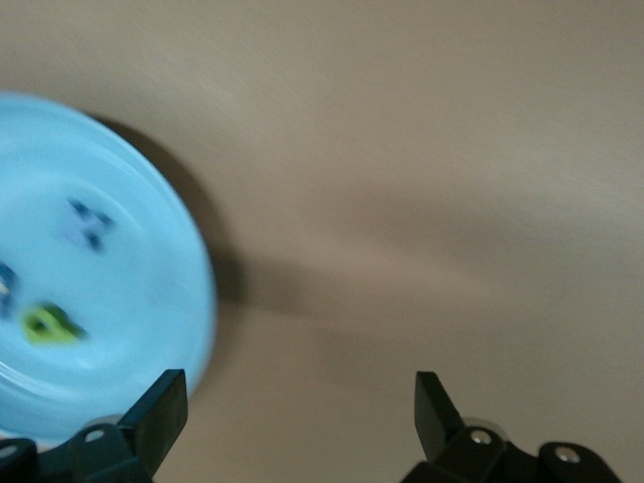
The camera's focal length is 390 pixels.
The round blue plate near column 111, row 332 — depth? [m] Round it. 0.24 m
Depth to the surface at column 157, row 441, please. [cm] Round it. 12 cm
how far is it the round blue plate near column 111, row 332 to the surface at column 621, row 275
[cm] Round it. 30 cm
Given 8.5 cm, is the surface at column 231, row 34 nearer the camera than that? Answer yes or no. No
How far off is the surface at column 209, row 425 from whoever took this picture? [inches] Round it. 10 in
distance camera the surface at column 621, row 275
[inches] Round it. 9 in
